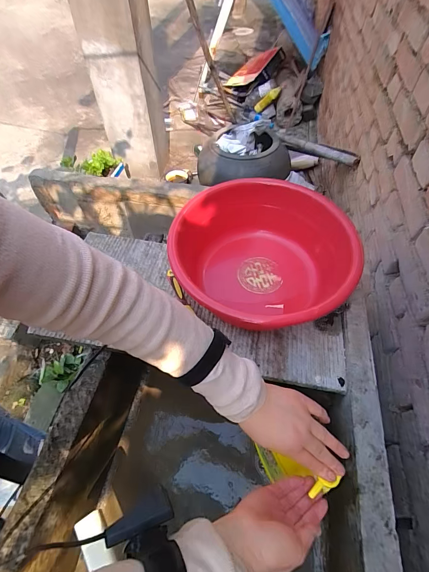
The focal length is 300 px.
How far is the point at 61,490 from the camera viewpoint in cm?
46.1

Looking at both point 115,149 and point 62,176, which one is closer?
point 62,176

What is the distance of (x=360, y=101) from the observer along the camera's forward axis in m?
1.126

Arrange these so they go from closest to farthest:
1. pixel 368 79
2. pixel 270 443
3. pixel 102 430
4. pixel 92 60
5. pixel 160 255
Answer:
1. pixel 270 443
2. pixel 102 430
3. pixel 160 255
4. pixel 368 79
5. pixel 92 60

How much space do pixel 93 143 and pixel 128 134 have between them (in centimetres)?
72.4

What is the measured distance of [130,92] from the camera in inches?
63.07

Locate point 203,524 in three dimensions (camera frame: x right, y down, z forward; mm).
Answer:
(-11, 254, 320)

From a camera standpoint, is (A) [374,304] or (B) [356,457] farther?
(A) [374,304]

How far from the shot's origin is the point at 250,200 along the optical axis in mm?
665

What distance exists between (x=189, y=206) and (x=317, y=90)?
85.59 inches

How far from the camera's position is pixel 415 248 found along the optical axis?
60.7 centimetres

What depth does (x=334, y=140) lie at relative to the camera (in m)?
1.404

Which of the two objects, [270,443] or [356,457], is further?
[356,457]

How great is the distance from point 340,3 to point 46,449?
2.680m

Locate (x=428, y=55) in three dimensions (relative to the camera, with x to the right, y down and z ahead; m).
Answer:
(0.472, -0.507, 0.660)

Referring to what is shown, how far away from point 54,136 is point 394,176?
257.1cm

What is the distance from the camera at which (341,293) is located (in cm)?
48.3

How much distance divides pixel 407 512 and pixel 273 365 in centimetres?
33.4

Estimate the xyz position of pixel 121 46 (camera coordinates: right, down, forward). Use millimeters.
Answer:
(-453, -1171, 1462)

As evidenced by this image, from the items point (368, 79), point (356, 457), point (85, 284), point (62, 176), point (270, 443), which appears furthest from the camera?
point (62, 176)

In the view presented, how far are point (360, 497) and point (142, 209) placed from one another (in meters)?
1.108

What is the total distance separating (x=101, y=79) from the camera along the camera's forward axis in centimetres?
157.4

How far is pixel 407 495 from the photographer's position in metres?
0.523
